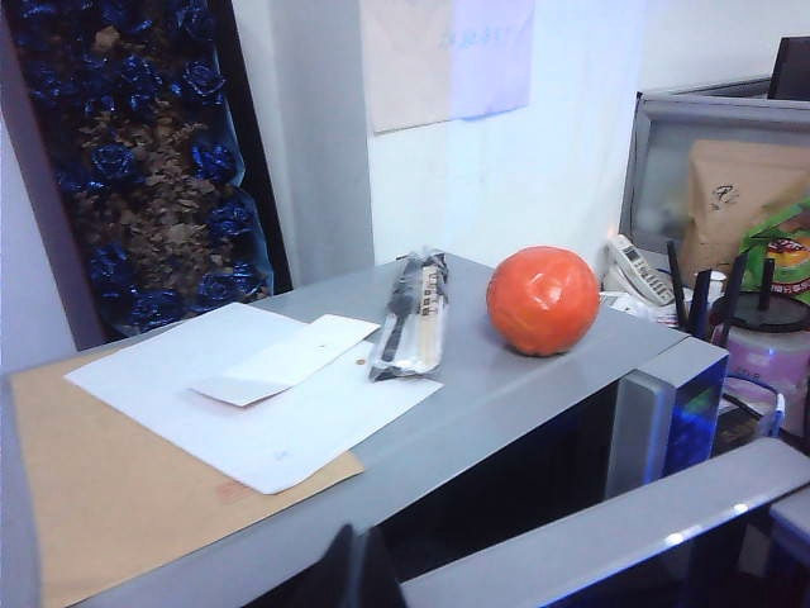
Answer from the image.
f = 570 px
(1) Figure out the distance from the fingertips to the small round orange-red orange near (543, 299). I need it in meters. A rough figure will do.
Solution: 0.29 m
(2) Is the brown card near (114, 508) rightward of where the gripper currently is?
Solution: no
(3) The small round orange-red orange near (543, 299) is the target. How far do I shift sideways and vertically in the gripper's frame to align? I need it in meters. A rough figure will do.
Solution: right 0.09 m, then down 0.10 m
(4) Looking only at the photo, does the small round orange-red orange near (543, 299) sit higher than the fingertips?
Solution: yes
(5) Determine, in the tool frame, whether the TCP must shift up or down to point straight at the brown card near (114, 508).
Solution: down
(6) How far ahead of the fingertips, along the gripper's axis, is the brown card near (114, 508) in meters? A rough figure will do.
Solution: 0.13 m
